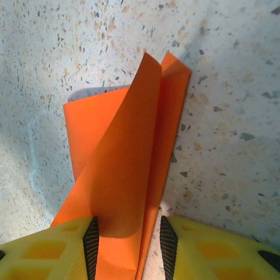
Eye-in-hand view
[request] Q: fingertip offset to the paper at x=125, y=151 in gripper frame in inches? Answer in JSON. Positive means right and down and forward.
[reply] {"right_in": -0.1, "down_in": -1.4, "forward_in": -0.1}
